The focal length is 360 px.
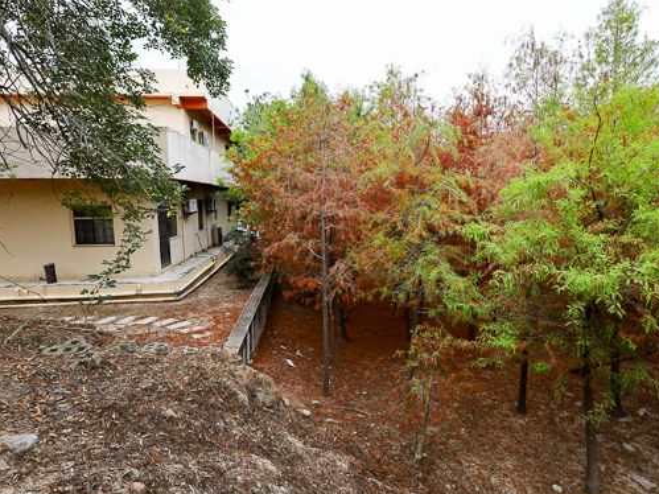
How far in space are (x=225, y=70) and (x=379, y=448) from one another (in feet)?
22.9

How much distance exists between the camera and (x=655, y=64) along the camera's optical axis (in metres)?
8.44

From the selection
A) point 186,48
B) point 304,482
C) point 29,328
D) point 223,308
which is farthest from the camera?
point 223,308

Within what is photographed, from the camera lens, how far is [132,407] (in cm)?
370

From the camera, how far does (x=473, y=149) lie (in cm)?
791

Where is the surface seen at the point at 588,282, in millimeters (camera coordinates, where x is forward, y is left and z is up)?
(3459, -2577, -346)

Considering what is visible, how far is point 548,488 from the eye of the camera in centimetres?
515

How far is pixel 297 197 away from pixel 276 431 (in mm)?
4151

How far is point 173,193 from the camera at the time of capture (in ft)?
18.0

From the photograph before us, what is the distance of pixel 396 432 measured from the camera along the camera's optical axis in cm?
603

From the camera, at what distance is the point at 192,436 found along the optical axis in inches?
142

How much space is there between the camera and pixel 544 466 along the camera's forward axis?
561 centimetres

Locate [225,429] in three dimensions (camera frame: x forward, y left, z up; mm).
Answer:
(4002, 1106, -1959)

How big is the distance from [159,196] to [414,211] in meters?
3.80

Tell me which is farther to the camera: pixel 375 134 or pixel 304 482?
pixel 375 134

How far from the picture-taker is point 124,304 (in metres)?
9.60

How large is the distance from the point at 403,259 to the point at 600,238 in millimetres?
2929

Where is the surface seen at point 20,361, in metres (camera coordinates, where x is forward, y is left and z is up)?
(4.33, 3.46, -1.28)

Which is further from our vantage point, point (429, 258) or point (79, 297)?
point (79, 297)

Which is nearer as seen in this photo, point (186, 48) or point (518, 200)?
point (518, 200)

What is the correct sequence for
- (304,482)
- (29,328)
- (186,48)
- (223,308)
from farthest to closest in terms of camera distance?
(223,308) > (186,48) > (29,328) > (304,482)

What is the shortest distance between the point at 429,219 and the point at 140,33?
5.72 metres

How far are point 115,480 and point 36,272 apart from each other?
10.7 m
